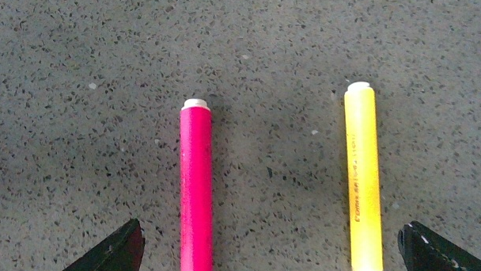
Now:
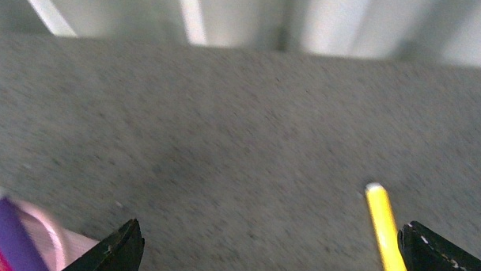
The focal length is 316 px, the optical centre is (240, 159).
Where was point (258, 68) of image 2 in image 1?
out of view
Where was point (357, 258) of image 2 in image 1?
[308, 190]
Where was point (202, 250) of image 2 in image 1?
[69, 162]
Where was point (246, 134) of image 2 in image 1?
out of view
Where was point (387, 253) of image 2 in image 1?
[353, 185]
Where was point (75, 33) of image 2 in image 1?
out of view
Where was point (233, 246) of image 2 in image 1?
[118, 158]
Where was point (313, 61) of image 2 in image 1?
out of view
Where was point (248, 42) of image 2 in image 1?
out of view
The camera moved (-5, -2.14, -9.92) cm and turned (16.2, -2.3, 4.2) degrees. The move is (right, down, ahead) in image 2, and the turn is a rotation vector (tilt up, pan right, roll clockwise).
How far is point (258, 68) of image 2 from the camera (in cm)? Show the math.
Same point in image 1: out of view, so can't triangulate
Estimated depth ≈ 34.1 cm
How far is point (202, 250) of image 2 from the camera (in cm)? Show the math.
Same point in image 1: (69, 162)
Lens distortion: small
Corrected for the turn = (69, 162) rotated by (-16.2, 2.3, -4.2) degrees = (81, 266)
Shift in x = 81 − 202 = -121 px
Pixels from centre = 81 − 240 = -159 px
Depth = (focal length × move right − pixels from centre × move ahead) ÷ shift = (316 × (-5) − (-159) × (-9.92)) ÷ (-121) = (-1580 − 1577.28) ÷ (-121) = -3157.28 ÷ (-121) = 26.1 cm
